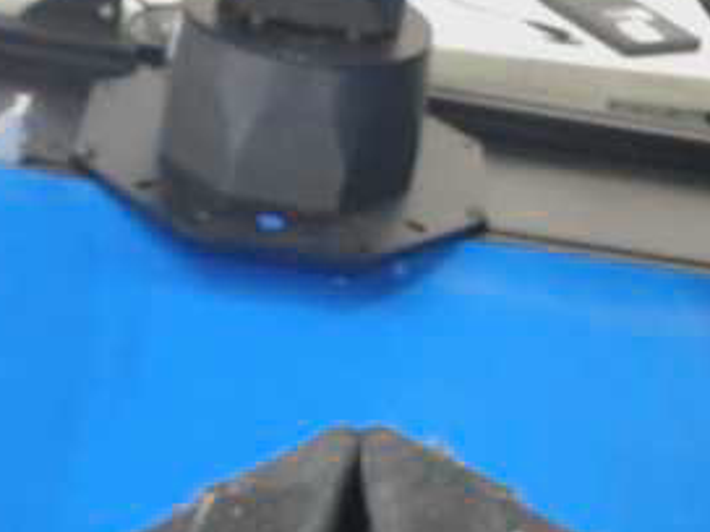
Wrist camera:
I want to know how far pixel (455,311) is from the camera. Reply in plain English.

The distance between the lens and pixel (455,311) is 755 millimeters.

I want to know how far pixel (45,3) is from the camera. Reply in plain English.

The distance between the lens and pixel (45,3) is 959 millimeters.

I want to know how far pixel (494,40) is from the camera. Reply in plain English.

The distance between the lens and pixel (494,40) is 1197 millimeters.

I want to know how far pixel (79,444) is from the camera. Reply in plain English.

The distance between the lens and pixel (79,444) is 619 millimeters.

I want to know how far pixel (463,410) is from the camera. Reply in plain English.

The distance between the lens and pixel (463,410) is 683 millimeters.

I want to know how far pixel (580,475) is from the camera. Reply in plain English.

The distance between the lens and pixel (580,475) is 655 millimeters.

